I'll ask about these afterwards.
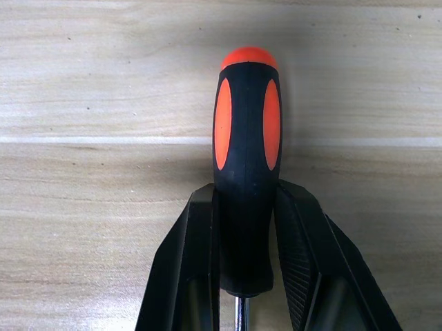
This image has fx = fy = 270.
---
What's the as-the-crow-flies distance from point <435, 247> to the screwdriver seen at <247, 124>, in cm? Around 9.0 centimetres.
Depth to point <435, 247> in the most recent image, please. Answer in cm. Roughly 10.5 centimetres from the viewpoint.
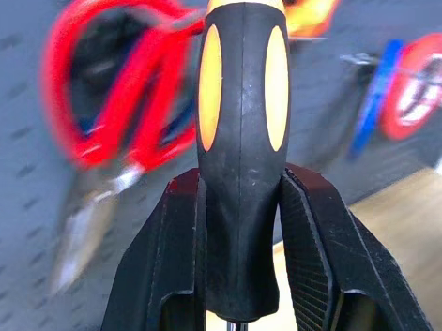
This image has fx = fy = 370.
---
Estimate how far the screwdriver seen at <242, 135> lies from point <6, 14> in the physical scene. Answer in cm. I get 11.3 centimetres.
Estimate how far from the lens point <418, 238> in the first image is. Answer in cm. Estimated at 10.6 centimetres.
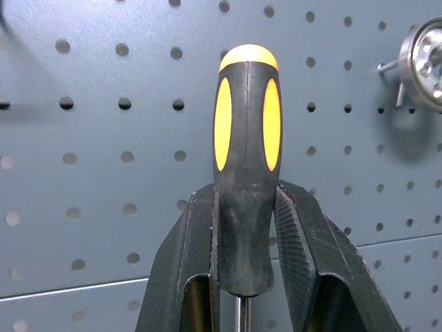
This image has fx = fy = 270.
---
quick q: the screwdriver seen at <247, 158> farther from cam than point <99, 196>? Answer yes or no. No.
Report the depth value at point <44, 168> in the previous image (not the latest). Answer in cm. 18.8 centimetres.
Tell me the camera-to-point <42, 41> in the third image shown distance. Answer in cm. 13.4 centimetres from the camera.
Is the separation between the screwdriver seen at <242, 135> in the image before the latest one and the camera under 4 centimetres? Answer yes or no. No.
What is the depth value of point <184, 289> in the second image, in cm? Depth: 6.1 centimetres.
